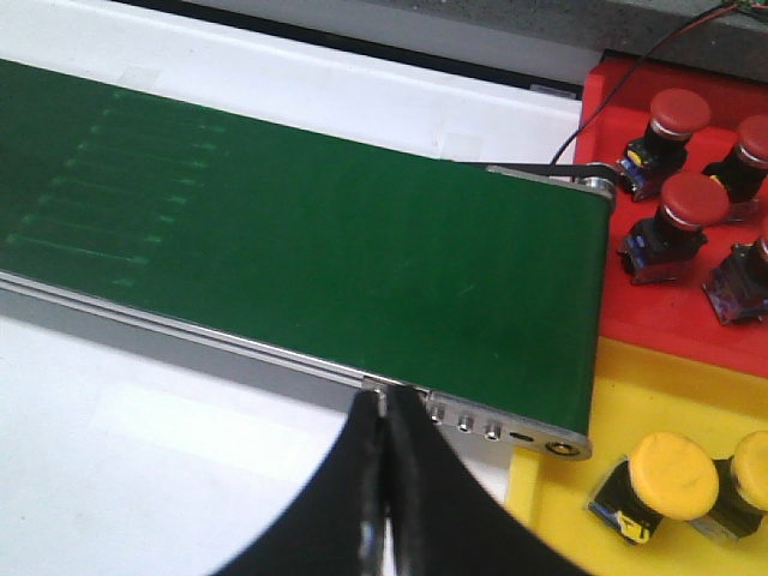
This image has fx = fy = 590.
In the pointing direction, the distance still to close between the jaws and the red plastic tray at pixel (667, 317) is 10.2 inches.
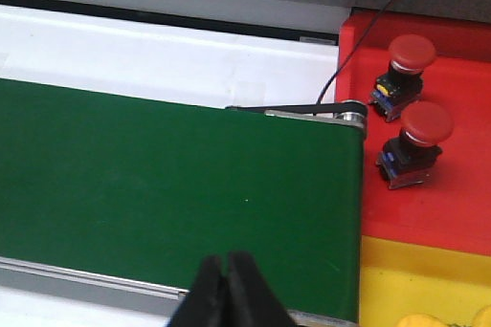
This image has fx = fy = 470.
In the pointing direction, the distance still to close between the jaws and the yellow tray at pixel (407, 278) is 8.5 inches.
